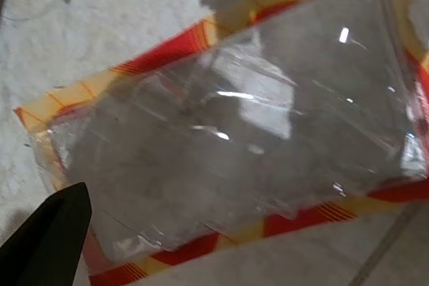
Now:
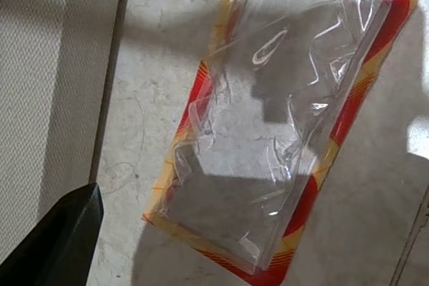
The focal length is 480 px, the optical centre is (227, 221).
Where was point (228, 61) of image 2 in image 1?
out of view
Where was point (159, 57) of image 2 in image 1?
out of view
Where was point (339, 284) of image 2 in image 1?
[329, 207]
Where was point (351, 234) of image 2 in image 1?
[364, 140]
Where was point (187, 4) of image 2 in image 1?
out of view
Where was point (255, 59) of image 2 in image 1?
out of view
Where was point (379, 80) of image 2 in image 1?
out of view
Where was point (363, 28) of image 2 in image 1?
out of view
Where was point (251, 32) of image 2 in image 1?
out of view
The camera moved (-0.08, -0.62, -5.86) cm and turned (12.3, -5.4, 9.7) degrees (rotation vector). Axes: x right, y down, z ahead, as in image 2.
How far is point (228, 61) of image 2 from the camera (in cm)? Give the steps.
Match in image 1: out of view, so can't triangulate
Estimated depth ≈ 19.3 cm
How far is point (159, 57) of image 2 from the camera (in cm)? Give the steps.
Match in image 1: out of view, so can't triangulate
Estimated depth ≈ 20.2 cm
